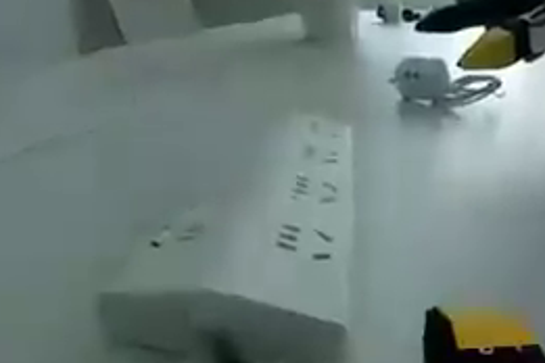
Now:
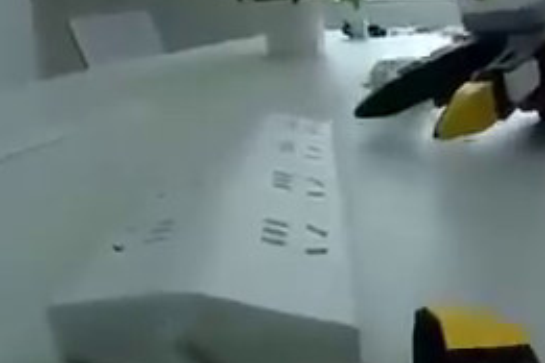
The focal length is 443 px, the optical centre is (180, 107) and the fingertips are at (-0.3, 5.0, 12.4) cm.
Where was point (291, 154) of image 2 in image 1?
[311, 159]
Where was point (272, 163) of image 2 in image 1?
[293, 168]
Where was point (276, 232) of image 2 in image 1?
[289, 237]
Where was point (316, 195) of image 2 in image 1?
[329, 200]
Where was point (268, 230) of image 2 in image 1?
[282, 235]
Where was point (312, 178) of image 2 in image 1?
[327, 183]
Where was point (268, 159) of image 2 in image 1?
[289, 164]
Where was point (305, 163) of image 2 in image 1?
[323, 168]
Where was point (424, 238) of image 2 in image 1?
[432, 246]
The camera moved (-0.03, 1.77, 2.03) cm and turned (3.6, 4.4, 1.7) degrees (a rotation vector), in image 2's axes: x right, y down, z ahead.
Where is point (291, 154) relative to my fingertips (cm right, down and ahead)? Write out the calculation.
Same point in image 1: (311, 159)
Lens distortion: small
Corrected for the turn = (311, 159) rotated by (-3.6, -4.4, -1.7) degrees = (278, 183)
Disparity in y = 183 - 154 = 29 px
Pixels from centre = 183 - 107 = 76 px
Depth = (focal length * move down - pixels from centre * move ahead) / disparity = (443 * 1.77 - 76 * 2.03) / 29 = (784.11 - 154.28) / 29 = 629.83 / 29 = 21.7 cm
Right of the camera ~ 5.6 cm
Down from the camera ~ 2.4 cm
Offset = (right, down, depth) - fingertips = (5.6, 2.4, 21.7) - (-0.3, 5.0, 12.4) = (5.9, -2.6, 9.3) cm
Between the fingers? no
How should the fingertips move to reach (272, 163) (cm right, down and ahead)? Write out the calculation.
Same point in image 1: (293, 168)
Lens distortion: small
Corrected for the turn = (293, 168) rotated by (-3.6, -4.4, -1.7) degrees = (261, 193)
Disparity in y = 193 - 163 = 30 px
Pixels from centre = 193 - 107 = 86 px
Depth = (focal length * move down - pixels from centre * move ahead) / disparity = (443 * 1.77 - 86 * 2.03) / 30 = (784.11 - 174.58) / 30 = 609.53 / 30 = 20.3 cm
Right of the camera = (x - centre x) * depth / focal length = (272 - 180) * 20.3 / 443 = 4.2 cm
Down from the camera = (y - centre y) * depth / focal length = (163 - 107) * 20.3 / 443 = 2.6 cm
Offset = (right, down, depth) - fingertips = (4.2, 2.6, 20.3) - (-0.3, 5.0, 12.4) = (4.5, -2.4, 7.9) cm
Between the fingers? no
